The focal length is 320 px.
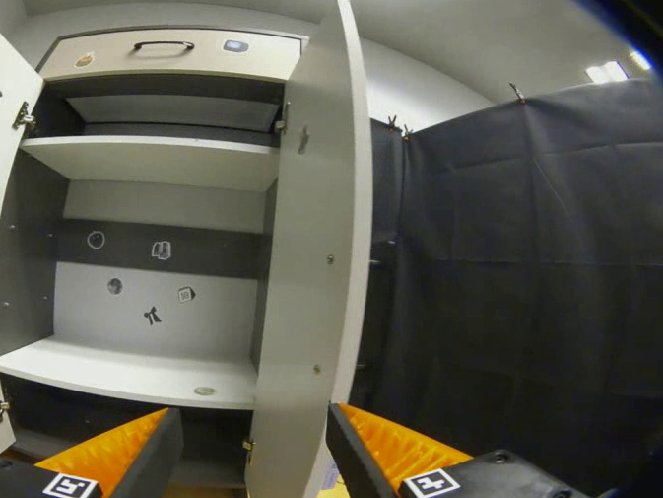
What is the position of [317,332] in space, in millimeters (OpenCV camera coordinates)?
(-9, 77, 249)

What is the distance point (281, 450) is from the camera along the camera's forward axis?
0.892ft

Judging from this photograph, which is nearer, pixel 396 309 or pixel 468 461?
pixel 468 461

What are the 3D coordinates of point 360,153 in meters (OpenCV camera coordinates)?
(0.025, -0.081, 0.229)

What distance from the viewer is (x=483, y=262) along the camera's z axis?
98.8 centimetres

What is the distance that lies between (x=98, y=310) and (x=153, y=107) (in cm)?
54.2

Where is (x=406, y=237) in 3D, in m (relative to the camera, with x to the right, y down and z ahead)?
(0.308, -0.056, 1.263)

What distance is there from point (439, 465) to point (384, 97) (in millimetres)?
1918

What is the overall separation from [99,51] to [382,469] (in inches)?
28.57

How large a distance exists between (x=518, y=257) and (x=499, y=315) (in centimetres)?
20.7

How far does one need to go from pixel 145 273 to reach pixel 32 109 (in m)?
0.474

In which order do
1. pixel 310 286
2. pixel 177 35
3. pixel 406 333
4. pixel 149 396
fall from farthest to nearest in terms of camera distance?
1. pixel 406 333
2. pixel 177 35
3. pixel 149 396
4. pixel 310 286

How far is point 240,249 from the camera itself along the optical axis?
69.1 centimetres

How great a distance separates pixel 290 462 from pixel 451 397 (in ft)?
2.951

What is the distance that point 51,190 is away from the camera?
465mm

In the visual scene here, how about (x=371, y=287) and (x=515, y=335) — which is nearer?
(x=515, y=335)

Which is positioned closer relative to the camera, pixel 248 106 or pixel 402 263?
pixel 248 106

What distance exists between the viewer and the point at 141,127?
625mm

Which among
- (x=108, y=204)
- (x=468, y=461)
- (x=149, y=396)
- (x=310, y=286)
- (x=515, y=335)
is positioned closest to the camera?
(x=468, y=461)

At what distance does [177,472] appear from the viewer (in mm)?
408

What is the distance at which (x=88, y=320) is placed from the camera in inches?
21.14

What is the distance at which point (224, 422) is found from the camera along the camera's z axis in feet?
2.145

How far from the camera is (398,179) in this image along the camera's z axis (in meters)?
1.297
